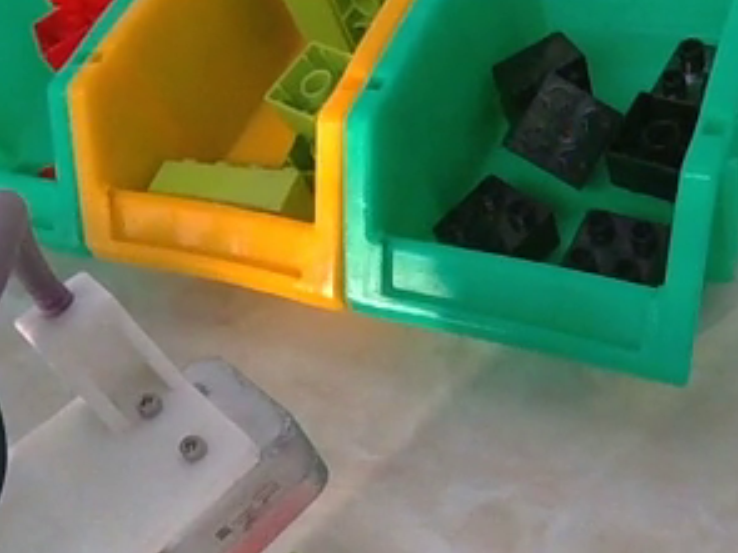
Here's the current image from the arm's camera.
How far away does the surface at [343, 108] sit from the point where this was shot?
(1) 63 cm (2) 33 cm
=> 2
The surface at [158, 256] — depth?
(1) 63 cm (2) 39 cm
=> 2
I'd like the distance from the camera to the surface at [496, 329].
(1) 56 cm (2) 31 cm (3) 98 cm (4) 18 cm
=> 2
What's the distance to the surface at [651, 339] from the camera position?
(1) 41 cm (2) 58 cm (3) 29 cm
=> 3
The surface at [301, 466] or the surface at [143, 198], farther from camera?
(1) the surface at [143, 198] (2) the surface at [301, 466]
=> 1
What depth would a depth sensor at the camera report for the surface at [381, 356]?
(1) 37 cm (2) 18 cm (3) 77 cm (4) 8 cm
=> 1
